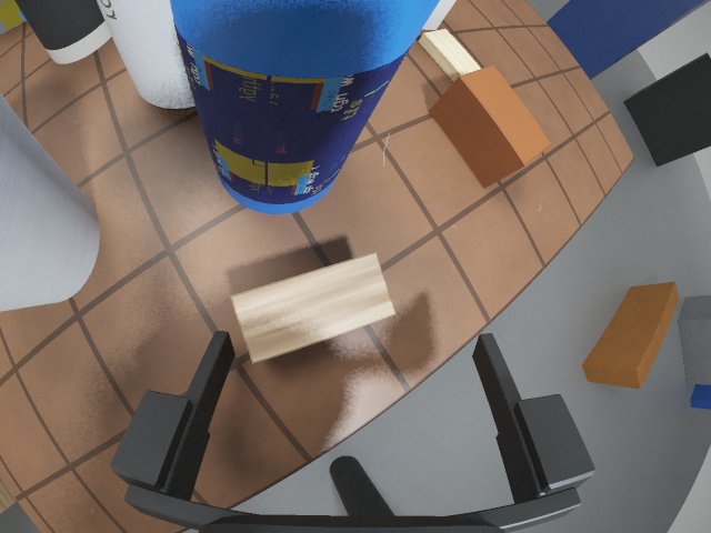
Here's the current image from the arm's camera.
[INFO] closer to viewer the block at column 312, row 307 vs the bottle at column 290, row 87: the bottle
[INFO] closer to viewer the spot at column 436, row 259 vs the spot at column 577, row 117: the spot at column 436, row 259
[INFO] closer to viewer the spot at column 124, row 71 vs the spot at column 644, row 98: the spot at column 124, row 71
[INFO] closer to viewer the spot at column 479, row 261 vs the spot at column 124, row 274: the spot at column 124, row 274
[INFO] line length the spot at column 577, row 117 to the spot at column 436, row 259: 212 millimeters
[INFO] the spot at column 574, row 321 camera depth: 1083 millimeters
